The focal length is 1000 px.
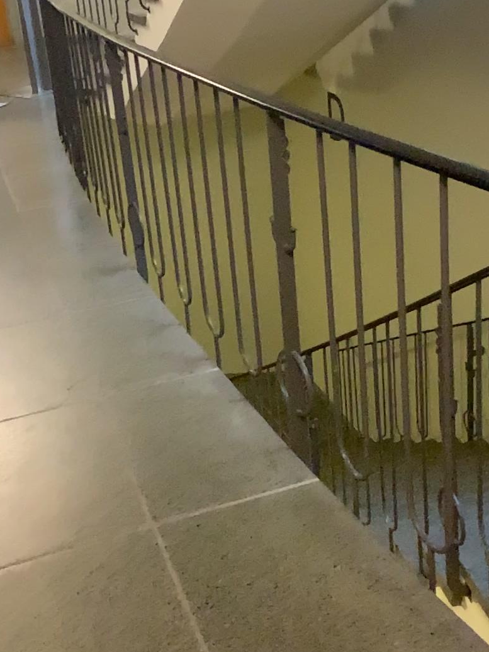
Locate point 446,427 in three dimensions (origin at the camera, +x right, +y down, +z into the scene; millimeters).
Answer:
(471, 235, 2366)

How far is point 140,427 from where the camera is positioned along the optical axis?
2.79m

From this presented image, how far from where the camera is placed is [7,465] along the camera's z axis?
2.66 meters

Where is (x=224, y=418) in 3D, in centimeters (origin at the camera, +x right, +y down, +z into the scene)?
(-5, 25, 280)

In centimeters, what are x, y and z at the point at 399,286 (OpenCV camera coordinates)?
(32, -8, 205)

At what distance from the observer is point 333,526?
2.30 metres

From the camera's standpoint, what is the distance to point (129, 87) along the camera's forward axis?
3.31 meters

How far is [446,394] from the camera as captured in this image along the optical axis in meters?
2.33

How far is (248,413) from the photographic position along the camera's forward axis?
9.27ft

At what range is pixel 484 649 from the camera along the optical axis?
6.42 feet

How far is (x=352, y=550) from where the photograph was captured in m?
2.21

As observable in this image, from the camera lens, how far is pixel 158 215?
10.9 feet
